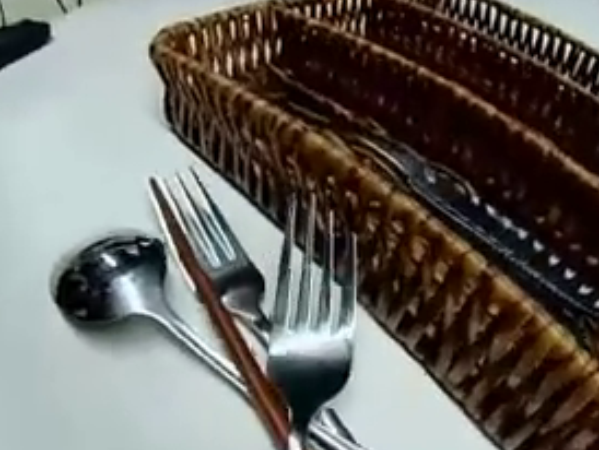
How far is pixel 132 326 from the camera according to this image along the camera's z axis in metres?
0.154

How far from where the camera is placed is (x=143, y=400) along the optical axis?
5.25 inches

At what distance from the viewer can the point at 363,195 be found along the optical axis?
0.140 meters

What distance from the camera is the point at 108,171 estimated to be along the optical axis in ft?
0.724

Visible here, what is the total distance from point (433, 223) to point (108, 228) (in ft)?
0.449

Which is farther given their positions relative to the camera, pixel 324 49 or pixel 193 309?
pixel 324 49

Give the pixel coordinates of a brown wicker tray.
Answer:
(512,372)

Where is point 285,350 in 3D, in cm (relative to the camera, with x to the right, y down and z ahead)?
(-0.4, 3.8, 13.7)

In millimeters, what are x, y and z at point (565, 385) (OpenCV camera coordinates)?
(69, 37, 99)

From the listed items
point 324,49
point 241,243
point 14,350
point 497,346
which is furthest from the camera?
point 324,49

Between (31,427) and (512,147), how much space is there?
0.697 ft

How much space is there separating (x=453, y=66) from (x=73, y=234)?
0.807 ft

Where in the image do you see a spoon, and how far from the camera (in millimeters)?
(103,278), 162 millimeters

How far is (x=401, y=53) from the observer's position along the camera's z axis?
30.9 cm

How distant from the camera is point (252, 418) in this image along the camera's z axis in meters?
0.130

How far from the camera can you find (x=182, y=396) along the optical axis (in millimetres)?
135

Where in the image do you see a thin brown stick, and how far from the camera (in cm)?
(221,313), 15.3 cm

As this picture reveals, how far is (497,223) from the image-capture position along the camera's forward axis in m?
0.187

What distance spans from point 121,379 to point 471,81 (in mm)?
262

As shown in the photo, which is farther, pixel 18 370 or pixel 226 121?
pixel 226 121

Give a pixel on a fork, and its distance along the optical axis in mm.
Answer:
(304,328), 143 mm
